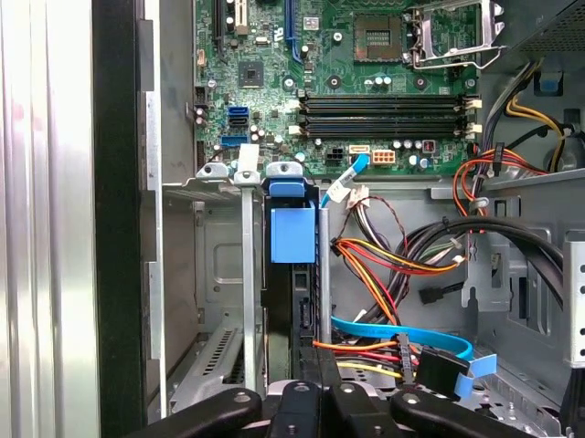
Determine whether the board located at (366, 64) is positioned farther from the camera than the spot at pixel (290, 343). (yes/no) Yes
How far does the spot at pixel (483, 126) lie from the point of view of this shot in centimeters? 32.3 cm
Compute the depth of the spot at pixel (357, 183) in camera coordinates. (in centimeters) 32.7 cm
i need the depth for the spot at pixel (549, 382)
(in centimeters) 23.5 cm
